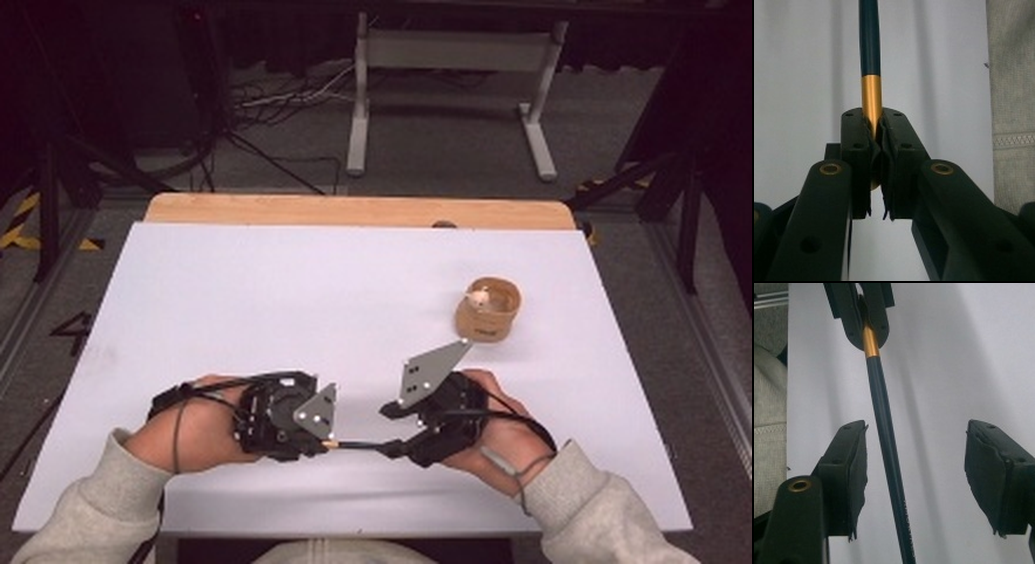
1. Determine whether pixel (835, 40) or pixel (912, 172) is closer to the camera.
pixel (912, 172)
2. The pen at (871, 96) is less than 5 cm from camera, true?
nope
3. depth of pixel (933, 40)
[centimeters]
approx. 17.6 cm
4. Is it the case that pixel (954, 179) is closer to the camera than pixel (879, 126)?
yep
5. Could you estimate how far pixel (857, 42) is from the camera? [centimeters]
approx. 17.2 cm
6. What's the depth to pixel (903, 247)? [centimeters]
approx. 17.0 cm
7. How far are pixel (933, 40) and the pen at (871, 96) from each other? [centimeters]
approx. 9.6 cm
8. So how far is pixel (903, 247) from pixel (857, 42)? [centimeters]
approx. 14.1 cm
